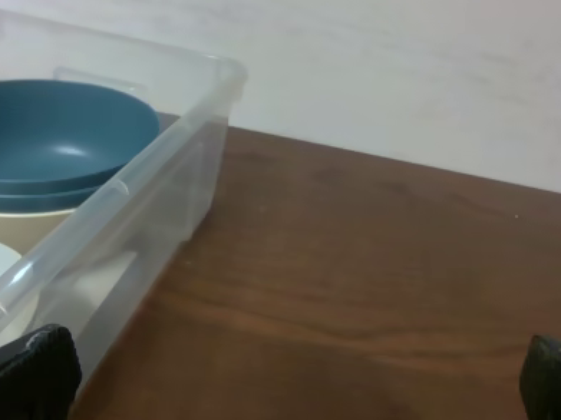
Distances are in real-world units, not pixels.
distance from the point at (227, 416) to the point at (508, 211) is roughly 42.2 centimeters
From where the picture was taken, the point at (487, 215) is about 52.3 centimeters away.
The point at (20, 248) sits 28.7 centimeters from the camera.
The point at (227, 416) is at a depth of 27.0 centimeters.
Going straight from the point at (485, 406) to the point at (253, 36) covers 46.0 centimeters.
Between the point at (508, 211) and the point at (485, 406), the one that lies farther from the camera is the point at (508, 211).
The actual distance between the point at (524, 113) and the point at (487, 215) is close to 15.1 centimeters.
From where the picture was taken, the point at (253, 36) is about 56.3 centimeters away.
